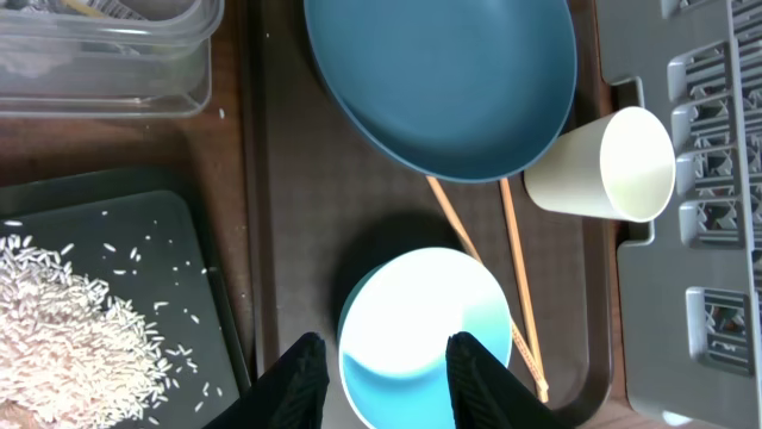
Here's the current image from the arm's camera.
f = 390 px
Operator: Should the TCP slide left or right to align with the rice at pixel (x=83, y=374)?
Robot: Left.
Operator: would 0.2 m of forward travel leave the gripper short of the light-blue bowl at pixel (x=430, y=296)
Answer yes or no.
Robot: No.
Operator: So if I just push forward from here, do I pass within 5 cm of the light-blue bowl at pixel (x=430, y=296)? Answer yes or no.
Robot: No.
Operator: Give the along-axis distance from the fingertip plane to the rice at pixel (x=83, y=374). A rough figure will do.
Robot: Around 7 cm.
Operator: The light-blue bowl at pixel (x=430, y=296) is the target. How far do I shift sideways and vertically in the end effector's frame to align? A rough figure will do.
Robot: Right: 3 cm and down: 11 cm.
